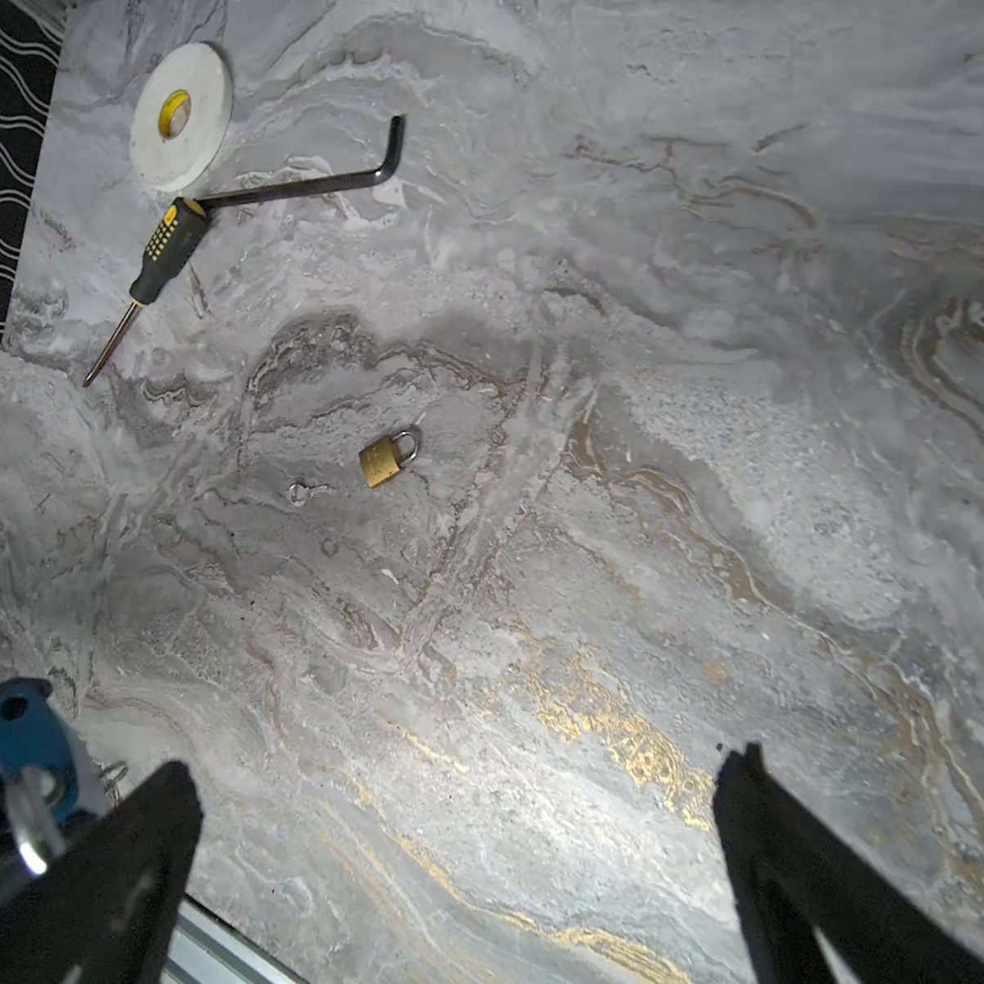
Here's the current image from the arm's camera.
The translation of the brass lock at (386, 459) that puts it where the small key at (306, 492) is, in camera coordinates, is 60 millimetres to the left, 20 millimetres down and 36 millimetres forward.
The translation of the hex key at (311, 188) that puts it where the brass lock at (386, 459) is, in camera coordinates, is 64 millimetres to the right, 190 millimetres down and 63 millimetres back.
